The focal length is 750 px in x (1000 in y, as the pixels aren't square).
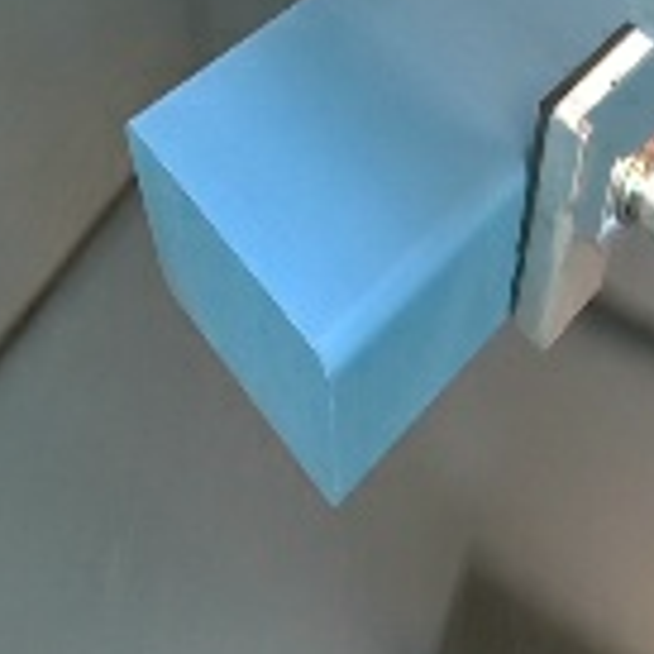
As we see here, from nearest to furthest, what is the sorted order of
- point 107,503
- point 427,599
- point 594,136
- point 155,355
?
point 594,136, point 427,599, point 107,503, point 155,355

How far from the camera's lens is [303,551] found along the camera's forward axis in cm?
28.2

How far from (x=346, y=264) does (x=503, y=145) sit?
0.108 ft

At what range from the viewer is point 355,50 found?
138mm

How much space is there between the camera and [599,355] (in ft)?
1.02

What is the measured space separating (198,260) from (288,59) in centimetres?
3.2

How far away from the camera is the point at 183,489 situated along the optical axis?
296 millimetres

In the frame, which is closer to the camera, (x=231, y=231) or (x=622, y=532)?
(x=231, y=231)

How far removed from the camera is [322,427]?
119mm

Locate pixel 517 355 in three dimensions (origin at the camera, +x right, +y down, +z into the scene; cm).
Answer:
(8.2, 0.9, 31.5)

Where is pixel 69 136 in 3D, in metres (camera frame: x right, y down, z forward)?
(-0.113, -0.063, 0.342)

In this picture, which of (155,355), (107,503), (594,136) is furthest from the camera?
(155,355)

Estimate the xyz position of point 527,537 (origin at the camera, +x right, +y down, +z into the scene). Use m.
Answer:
(0.077, 0.060, 0.279)

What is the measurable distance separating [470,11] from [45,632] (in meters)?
0.22

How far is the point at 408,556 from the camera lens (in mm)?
278

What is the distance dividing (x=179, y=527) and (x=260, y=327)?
181mm

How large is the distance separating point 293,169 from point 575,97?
46 mm

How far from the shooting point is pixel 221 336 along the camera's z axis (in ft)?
0.47

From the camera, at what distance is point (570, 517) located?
28.1 cm

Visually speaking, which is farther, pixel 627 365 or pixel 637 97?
pixel 627 365

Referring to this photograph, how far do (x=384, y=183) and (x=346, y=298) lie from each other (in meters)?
0.02

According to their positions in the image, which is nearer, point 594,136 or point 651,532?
point 594,136

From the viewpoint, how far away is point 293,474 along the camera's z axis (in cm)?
29.6
